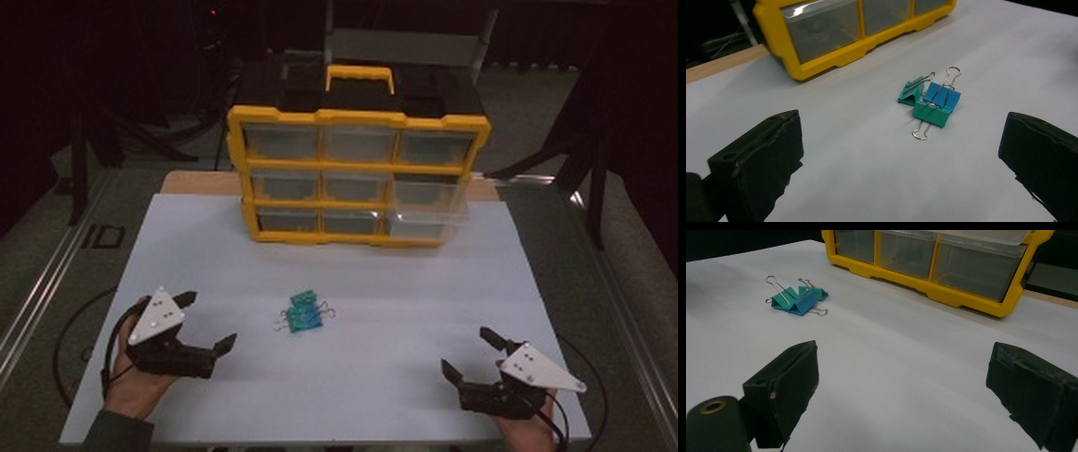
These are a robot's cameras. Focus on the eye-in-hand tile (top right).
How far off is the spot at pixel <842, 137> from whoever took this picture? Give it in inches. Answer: 9.3 in.
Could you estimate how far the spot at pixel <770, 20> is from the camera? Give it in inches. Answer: 9.2 in.
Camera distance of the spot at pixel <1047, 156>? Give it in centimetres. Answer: 6.8 cm.
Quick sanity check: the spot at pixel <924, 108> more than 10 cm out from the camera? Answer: Yes.
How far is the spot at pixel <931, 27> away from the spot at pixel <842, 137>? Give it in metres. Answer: 0.326 m.
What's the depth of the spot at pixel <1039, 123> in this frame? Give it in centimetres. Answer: 7.5 cm.
